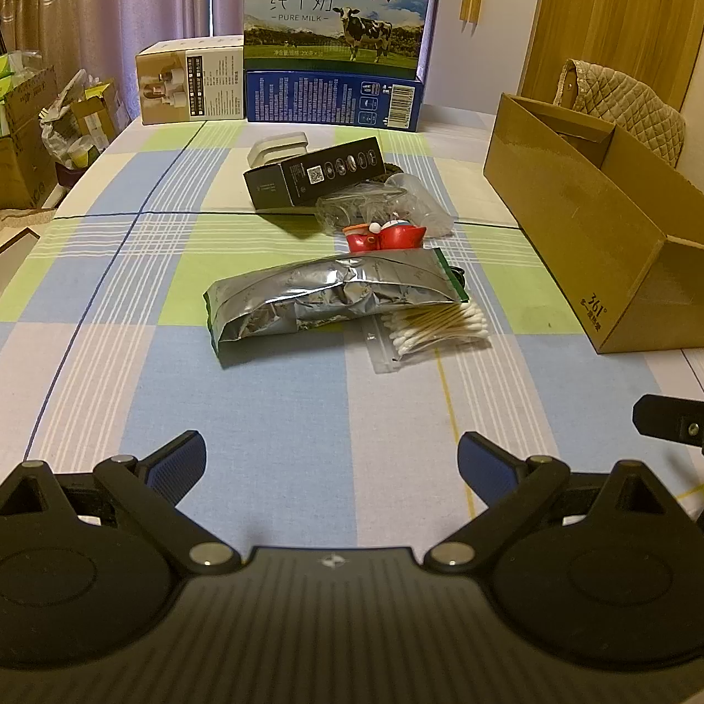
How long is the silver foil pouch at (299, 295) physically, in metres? That's around 0.18 m.
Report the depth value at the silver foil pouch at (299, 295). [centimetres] 27 cm.
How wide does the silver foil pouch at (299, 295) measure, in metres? It measures about 0.04 m.
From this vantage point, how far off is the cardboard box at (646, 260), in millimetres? About 246 mm.
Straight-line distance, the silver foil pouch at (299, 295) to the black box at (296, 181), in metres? Straight line: 0.15 m.
